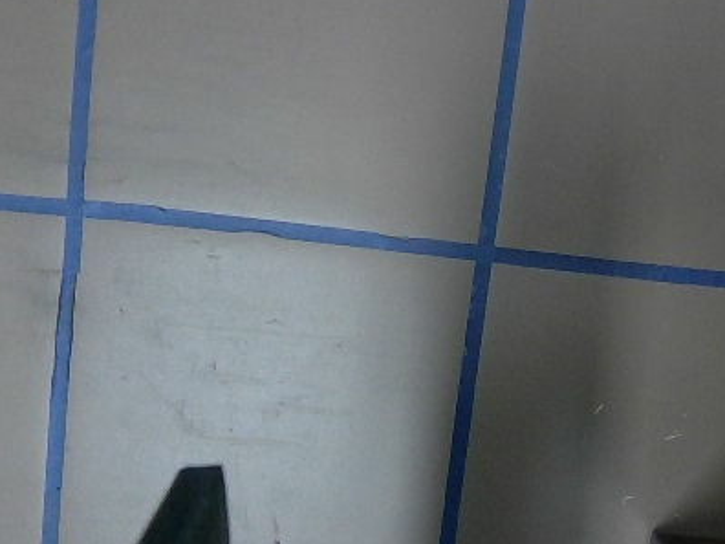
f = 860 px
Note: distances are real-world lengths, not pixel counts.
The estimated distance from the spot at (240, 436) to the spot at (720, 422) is 28 cm.
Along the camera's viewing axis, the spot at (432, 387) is 50 cm out.
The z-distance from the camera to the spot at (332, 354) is 50 cm.
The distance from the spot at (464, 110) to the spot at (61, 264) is 25 cm.
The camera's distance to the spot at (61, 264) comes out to 50 cm.
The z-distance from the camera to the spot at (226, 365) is 50 cm.
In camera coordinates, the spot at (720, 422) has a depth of 49 cm.
